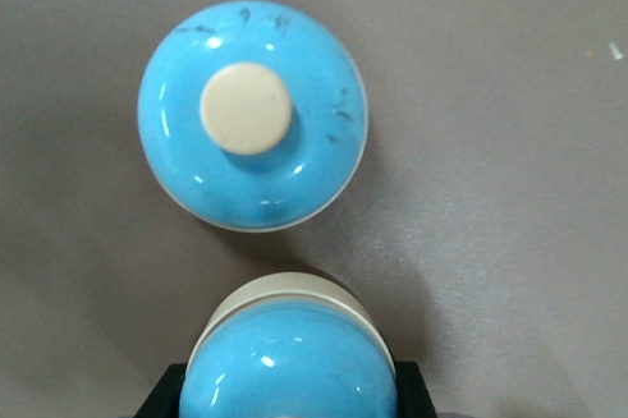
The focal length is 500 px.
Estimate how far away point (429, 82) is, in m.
0.150
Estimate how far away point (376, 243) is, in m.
0.154
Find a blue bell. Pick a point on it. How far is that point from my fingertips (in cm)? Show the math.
Where the fingertips would meet: at (292, 384), depth ≈ 16.4 cm
Blue bell: at (287, 387), depth ≈ 11.8 cm
Ahead = object depth - fingertip depth = 11.8 - 16.4 = -4.6 cm
Right of the fingertips ≈ 0.2 cm
Down from the fingertips ≈ -1.6 cm
Distance = sqrt(ahead^2 + right^2 + down^2) = sqrt((-4.6)^2 + 0.2^2 + (-1.6)^2) = 4.9 cm
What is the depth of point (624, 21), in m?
0.151
